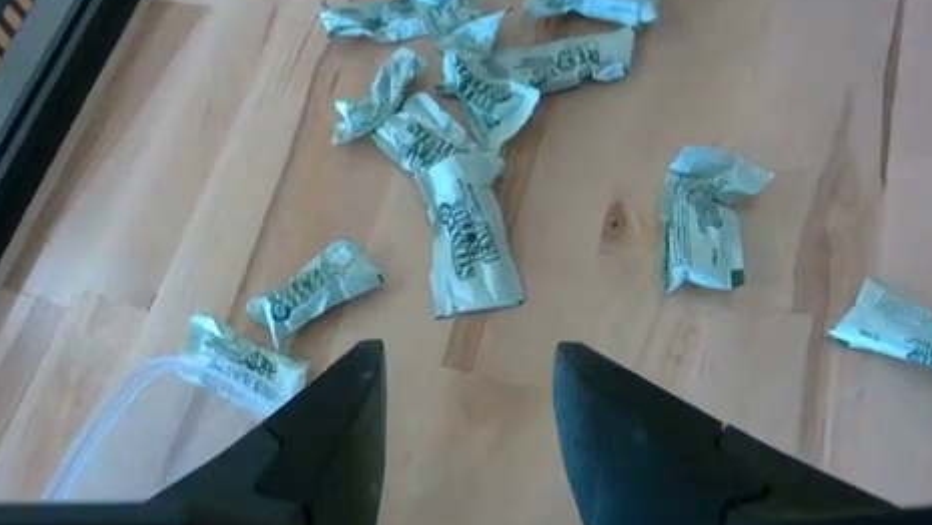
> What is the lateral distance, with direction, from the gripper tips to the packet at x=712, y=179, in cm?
9.3 centimetres right.
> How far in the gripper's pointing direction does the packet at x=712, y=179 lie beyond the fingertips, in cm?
Around 12.4 centimetres.
